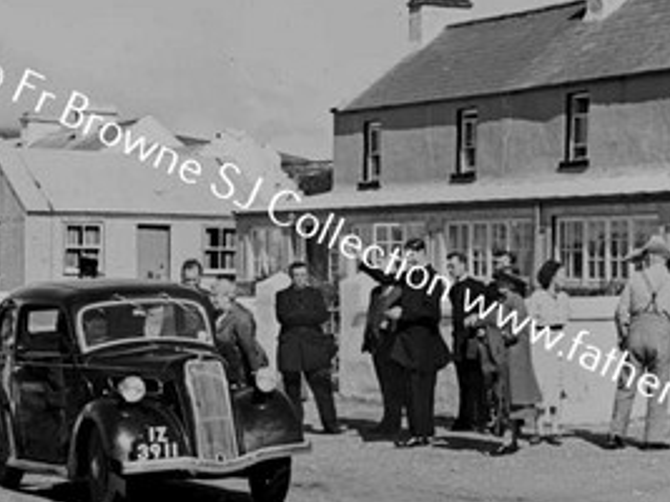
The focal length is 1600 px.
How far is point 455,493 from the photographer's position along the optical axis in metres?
12.8

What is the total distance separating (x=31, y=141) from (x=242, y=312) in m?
48.3

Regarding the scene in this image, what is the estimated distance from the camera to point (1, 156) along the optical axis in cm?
4526

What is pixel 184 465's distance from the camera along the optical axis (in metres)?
11.6

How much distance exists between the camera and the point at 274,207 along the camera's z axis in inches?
1876

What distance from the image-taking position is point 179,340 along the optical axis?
42.5 feet

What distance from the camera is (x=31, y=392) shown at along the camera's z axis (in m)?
13.3

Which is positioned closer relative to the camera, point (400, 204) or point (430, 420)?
point (430, 420)

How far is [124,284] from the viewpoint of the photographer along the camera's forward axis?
13.3 m

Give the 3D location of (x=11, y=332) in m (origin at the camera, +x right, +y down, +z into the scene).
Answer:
(-2.75, 0.70, 13.86)

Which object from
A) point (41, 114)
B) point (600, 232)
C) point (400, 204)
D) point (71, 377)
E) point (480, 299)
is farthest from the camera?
point (41, 114)

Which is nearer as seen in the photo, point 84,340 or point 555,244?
point 84,340

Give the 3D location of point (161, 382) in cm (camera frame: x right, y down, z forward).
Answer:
(-130, 99, 1214)

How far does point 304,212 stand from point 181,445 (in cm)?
3399

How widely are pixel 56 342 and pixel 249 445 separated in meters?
2.10

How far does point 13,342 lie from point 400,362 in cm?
385

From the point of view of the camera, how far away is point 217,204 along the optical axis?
4810cm

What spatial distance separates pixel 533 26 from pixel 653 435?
96.9ft

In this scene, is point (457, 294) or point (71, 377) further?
point (457, 294)

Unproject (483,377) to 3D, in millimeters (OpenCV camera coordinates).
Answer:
(1512, 1295, 16319)

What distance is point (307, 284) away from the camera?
663 inches

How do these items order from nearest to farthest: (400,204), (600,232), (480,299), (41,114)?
1. (480,299)
2. (600,232)
3. (400,204)
4. (41,114)

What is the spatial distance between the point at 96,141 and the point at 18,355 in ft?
165
